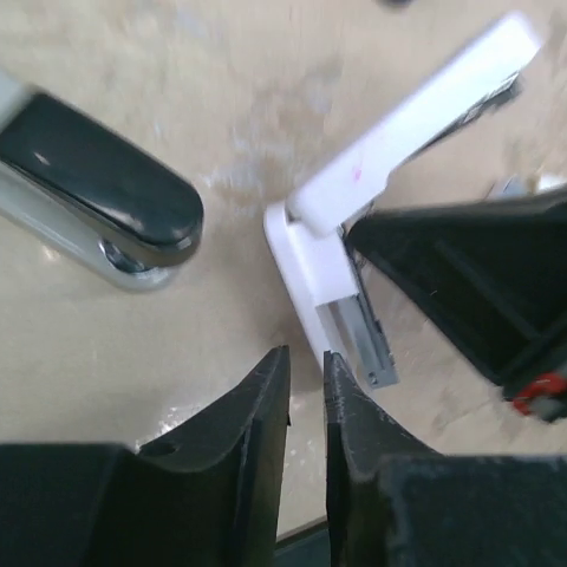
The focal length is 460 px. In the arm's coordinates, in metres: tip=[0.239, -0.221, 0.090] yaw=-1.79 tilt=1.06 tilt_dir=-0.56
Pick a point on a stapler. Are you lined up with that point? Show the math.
Stapler: pixel (25, 154)
Where the gripper would land, going straight down: (221, 356)
Offset right in the image ≈ -0.081 m
Offset up in the image ≈ 0.060 m
Image right, in the arm's axes = (cos(yaw), sin(yaw)) = (cos(-1.79), sin(-1.79)) = (-0.217, -0.976)
Image up, in the arm's axes = (-sin(yaw), cos(yaw)) = (0.976, -0.217)
Move = offset right * image right + offset up * image up = -0.081 * (-0.217, -0.976) + 0.060 * (0.976, -0.217) = (0.076, 0.066) m
New position = tip + move = (0.239, -0.221) + (0.076, 0.066) = (0.315, -0.155) m
Length of the move = sqrt(0.076^2 + 0.066^2) = 0.101 m
Lined up (within 0.02 m)? 0.101 >= 0.02, so no
